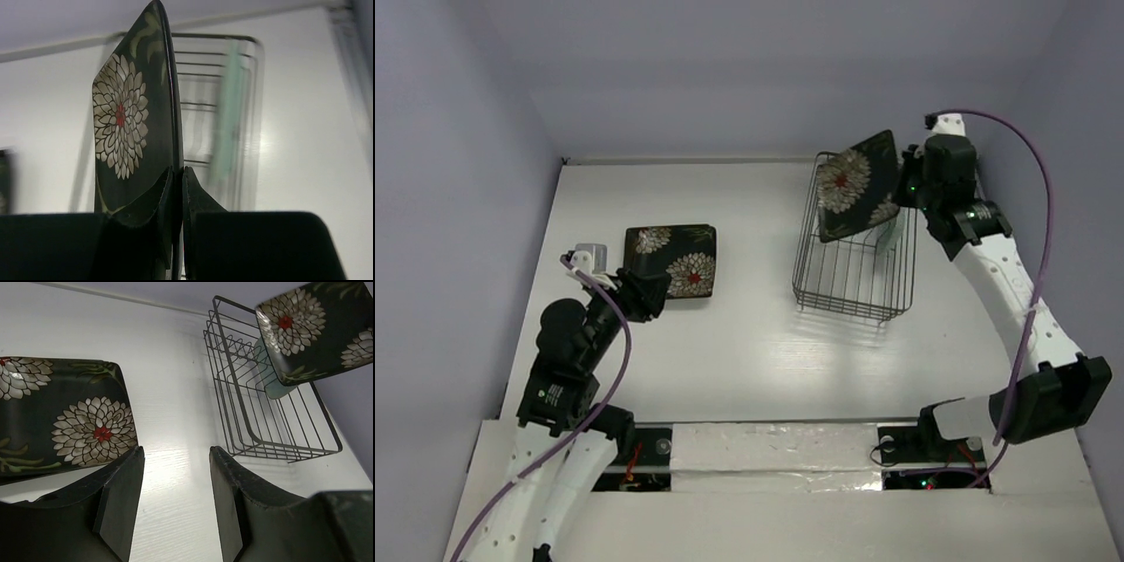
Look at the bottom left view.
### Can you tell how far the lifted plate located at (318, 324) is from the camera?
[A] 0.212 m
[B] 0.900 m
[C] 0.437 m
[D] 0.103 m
C

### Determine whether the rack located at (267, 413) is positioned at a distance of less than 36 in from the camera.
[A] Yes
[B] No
A

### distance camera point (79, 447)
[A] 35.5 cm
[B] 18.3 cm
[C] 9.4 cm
A

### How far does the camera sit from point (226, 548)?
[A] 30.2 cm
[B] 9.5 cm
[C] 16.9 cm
B

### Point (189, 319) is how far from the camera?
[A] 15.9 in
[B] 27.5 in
B

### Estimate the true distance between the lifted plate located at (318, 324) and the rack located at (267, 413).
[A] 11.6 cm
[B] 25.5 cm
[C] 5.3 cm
B

